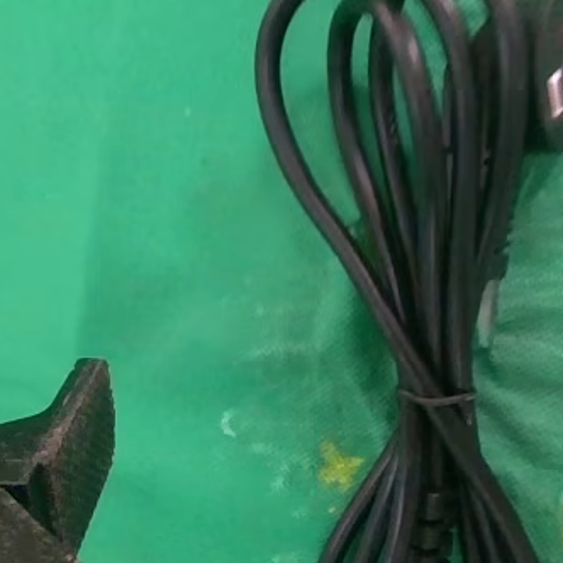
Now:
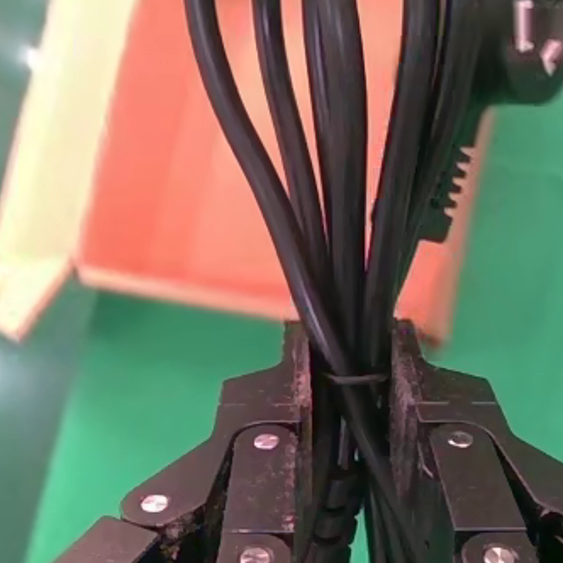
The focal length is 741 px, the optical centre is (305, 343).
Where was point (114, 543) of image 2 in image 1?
on the gripper
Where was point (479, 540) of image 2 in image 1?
on the gripper
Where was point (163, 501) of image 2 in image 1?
on the gripper
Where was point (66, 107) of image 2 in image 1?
out of view
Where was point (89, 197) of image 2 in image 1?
out of view
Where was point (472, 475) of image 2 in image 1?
on the gripper
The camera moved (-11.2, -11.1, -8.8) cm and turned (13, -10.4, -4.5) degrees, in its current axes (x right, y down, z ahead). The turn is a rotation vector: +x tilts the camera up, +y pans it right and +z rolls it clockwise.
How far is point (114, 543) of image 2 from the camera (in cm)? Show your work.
In image 1: it moves with the camera, so can't triangulate
Depth by eye ≈ 9.8 cm
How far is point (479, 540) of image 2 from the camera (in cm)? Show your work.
In image 1: it moves with the camera, so can't triangulate
Depth by eye ≈ 9.8 cm
